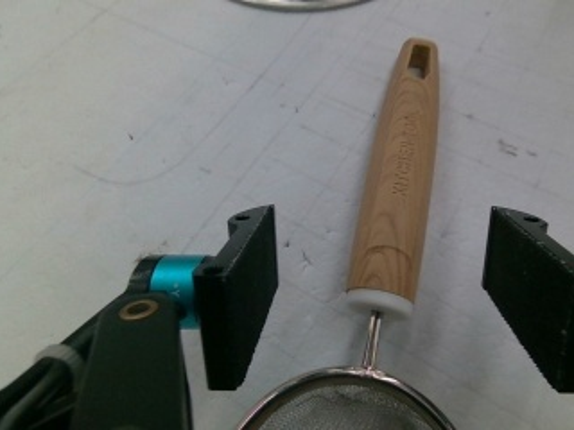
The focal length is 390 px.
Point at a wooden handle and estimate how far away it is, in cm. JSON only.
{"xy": [388, 246], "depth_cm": 11.8}
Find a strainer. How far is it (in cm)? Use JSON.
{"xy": [338, 398], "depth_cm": 11.7}
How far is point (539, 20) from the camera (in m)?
0.192
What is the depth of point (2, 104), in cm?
17.4
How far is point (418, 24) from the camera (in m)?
0.193
